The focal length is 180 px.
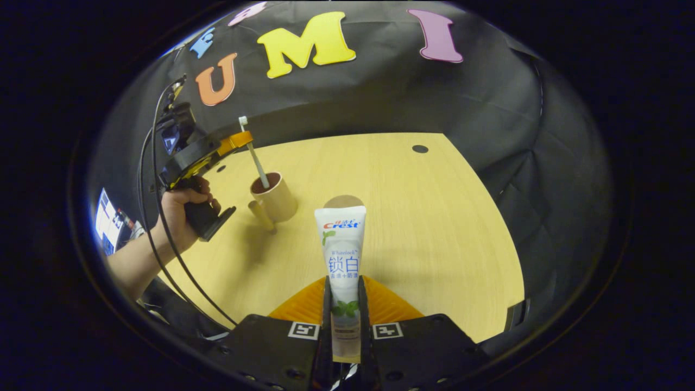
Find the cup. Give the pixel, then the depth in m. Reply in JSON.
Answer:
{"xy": [274, 196], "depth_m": 0.296}

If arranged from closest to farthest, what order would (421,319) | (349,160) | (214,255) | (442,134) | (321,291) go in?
(421,319)
(321,291)
(214,255)
(349,160)
(442,134)

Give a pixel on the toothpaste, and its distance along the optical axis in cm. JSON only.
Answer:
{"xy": [343, 260], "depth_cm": 13.0}

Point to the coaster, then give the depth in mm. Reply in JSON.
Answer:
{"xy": [343, 201], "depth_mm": 369}

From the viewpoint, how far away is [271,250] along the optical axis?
299 mm

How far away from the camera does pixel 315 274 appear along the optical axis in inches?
10.08

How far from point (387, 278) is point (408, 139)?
52.1cm

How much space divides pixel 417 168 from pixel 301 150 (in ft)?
1.313

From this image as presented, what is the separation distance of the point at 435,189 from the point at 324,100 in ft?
1.679

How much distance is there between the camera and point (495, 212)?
289 mm

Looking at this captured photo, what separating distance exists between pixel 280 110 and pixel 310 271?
65.0 cm

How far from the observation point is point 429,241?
275 mm

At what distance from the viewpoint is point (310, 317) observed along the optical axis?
0.077 metres

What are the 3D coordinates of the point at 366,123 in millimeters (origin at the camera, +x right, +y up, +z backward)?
(69, 333, -607)

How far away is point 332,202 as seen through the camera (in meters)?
0.370

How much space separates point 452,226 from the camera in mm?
289

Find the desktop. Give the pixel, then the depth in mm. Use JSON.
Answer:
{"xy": [423, 228], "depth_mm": 297}

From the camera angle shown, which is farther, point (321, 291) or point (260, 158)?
point (260, 158)

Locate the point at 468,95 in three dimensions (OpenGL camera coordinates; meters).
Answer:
(0.431, 0.428, -0.399)

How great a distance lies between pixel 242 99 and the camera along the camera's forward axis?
20.32 inches

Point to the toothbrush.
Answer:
[254,157]

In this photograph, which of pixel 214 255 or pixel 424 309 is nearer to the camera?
pixel 424 309
